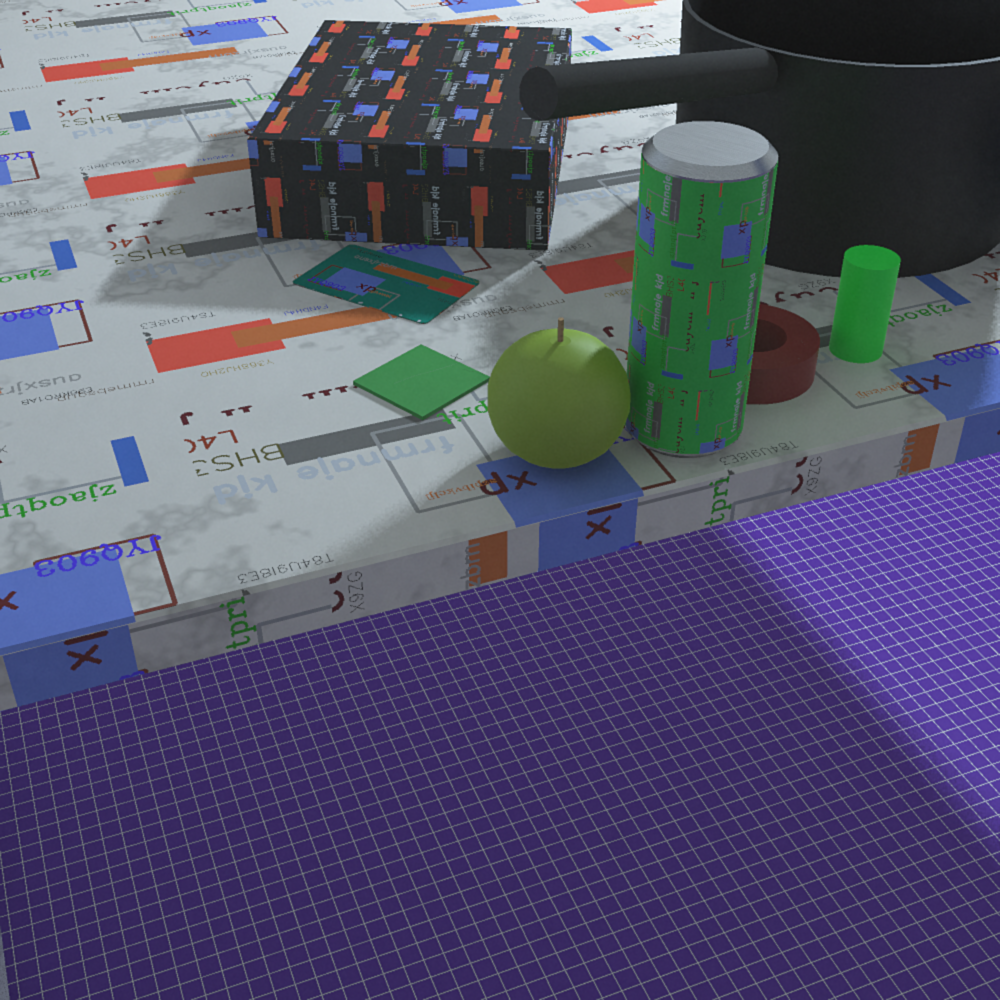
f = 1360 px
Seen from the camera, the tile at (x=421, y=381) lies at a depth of 0.636 m.
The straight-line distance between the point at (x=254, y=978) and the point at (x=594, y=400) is 0.897 m.
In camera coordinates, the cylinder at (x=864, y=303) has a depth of 0.635 m.
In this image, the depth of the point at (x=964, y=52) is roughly 0.806 m.
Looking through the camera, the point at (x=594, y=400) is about 0.549 m away.
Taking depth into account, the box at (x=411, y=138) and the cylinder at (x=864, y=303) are 0.258 m apart.
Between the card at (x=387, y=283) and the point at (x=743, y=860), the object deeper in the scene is the point at (x=743, y=860).
